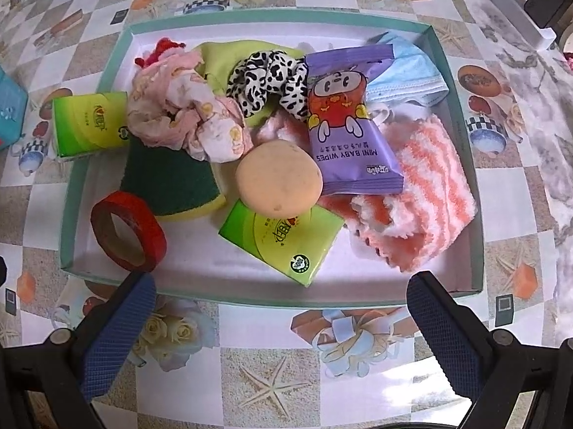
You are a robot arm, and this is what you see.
The pale blue face mask is fixed in place; which horizontal direction should the round beige makeup sponge be shifted to reach it? right
To put the flat green tissue pack where the crumpled pink printed cloth at pixel (185, 117) is, should it go right or left in the photo? left
Would the round beige makeup sponge be too wide to fit between fingers spread 0.1 metres apart? (Y/N) N
As the image shows it, is the fluffy orange-and-white striped sock left or right of the crumpled pink printed cloth at pixel (185, 117)? right
